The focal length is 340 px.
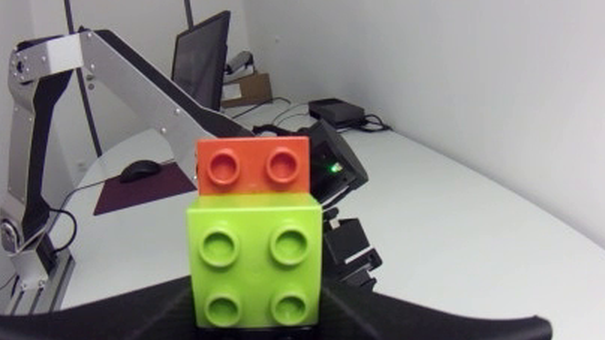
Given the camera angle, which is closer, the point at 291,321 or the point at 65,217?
the point at 291,321

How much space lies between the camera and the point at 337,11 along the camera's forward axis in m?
1.189

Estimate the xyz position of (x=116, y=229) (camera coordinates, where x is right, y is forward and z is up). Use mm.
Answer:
(-386, 626, -122)

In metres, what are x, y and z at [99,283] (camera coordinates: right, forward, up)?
(-0.327, 0.460, -0.184)

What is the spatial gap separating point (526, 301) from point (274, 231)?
0.446m

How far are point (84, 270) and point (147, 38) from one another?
7.785 ft

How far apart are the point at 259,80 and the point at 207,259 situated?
7.917 ft

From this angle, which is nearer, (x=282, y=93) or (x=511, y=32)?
(x=511, y=32)

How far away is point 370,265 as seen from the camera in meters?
0.338

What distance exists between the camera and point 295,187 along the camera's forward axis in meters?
0.099

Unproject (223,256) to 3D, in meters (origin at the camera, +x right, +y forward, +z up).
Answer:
(-0.019, 0.079, -0.021)

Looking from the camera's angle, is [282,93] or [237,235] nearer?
[237,235]

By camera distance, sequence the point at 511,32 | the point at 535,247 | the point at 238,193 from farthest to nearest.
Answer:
the point at 511,32, the point at 535,247, the point at 238,193

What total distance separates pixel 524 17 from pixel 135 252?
33.32 inches

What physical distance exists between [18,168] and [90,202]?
417 millimetres

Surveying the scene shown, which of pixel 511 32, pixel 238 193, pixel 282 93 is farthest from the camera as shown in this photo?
pixel 282 93

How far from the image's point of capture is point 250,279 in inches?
3.20

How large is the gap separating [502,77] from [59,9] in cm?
291.6

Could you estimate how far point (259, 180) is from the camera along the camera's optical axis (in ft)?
0.327

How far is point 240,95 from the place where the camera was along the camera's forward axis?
7.734ft

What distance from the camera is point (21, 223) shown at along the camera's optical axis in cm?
37.1

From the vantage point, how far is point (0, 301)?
1083 millimetres

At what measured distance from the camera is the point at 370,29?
3.391 ft
